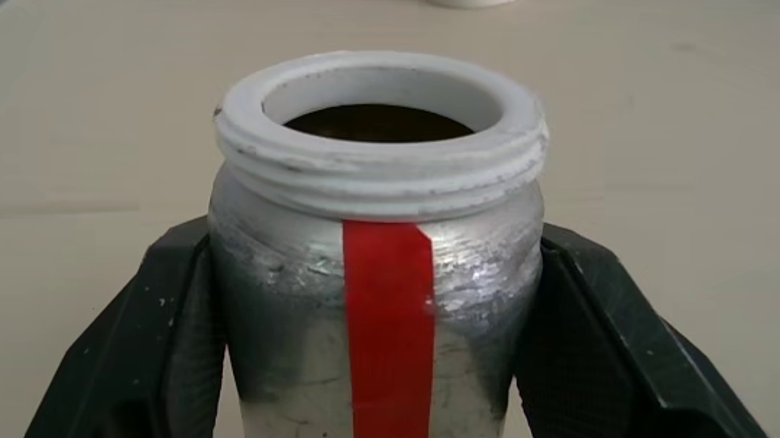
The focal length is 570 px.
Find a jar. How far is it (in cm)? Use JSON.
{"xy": [378, 323], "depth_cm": 6.4}
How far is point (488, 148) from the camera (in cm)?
6.4
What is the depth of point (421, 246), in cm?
6.3
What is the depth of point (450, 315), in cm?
6.5
